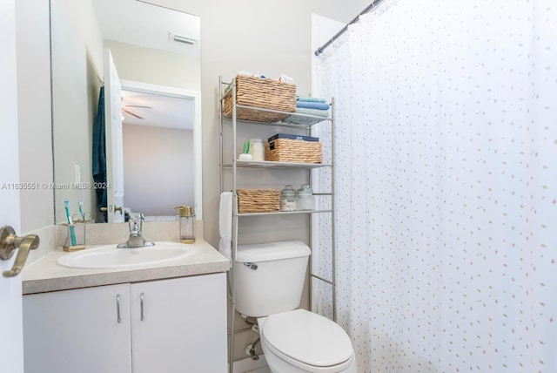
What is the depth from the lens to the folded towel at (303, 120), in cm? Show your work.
Edges: (285, 118), (323, 121)
Real size parallel to the image plane ≈ 24.6 cm
Size in pixels = √((323 − 285)² + (121 − 118)²) = 38 px
Focal length ≈ 260 px
Depth = focal length × real size / size in pixels = 260 × 24.6 / 38 = 168.3 cm
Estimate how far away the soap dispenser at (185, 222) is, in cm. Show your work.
Edges: (184, 205), (189, 243)
Real size parallel to the image plane ≈ 20.9 cm
Size in pixels = √((189 − 184)² + (243 − 205)²) = 38 px
Depth = focal length × real size / size in pixels = 260 × 20.9 / 38 = 143.0 cm
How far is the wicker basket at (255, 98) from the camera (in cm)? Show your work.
Edges: (224, 95), (295, 104)
Real size parallel to the image plane ≈ 39.7 cm
Size in pixels = √((295 − 224)² + (104 − 95)²) = 72 px
Depth = focal length × real size / size in pixels = 260 × 39.7 / 72 = 143.4 cm
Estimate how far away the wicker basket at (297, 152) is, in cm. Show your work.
Edges: (265, 149), (322, 152)
Real size parallel to the image plane ≈ 33.5 cm
Size in pixels = √((322 − 265)² + (152 − 149)²) = 57 px
Depth = focal length × real size / size in pixels = 260 × 33.5 / 57 = 152.8 cm
